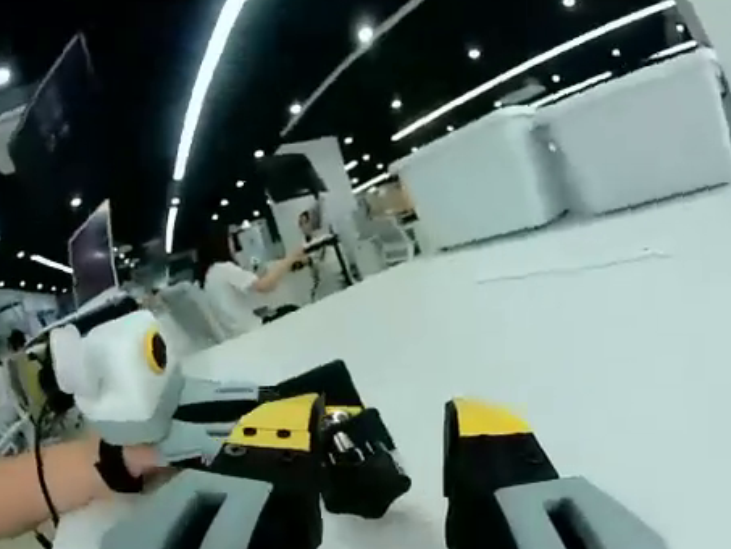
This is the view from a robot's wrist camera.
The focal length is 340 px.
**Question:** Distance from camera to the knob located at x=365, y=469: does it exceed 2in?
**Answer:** Yes

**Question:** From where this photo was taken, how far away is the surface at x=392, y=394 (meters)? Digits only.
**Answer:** 0.252

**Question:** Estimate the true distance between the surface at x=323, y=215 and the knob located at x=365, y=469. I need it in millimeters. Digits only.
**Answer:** 2147

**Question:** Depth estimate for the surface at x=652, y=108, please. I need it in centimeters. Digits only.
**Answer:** 37.4

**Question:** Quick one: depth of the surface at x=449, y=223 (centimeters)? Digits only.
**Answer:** 87.5

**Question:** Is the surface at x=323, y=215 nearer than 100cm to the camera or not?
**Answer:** No

